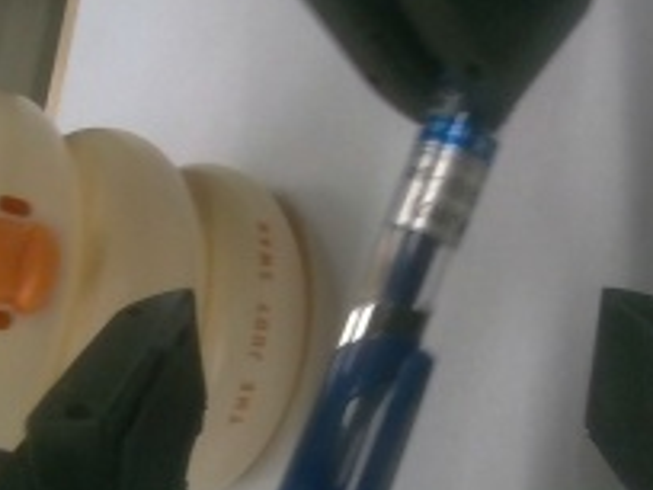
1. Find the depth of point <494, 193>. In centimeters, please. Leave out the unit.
15.6
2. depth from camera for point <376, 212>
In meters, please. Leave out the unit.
0.184
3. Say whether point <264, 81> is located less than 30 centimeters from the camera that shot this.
Yes.
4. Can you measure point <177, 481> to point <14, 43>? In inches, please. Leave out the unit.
67.8
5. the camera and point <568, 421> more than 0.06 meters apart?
Yes.
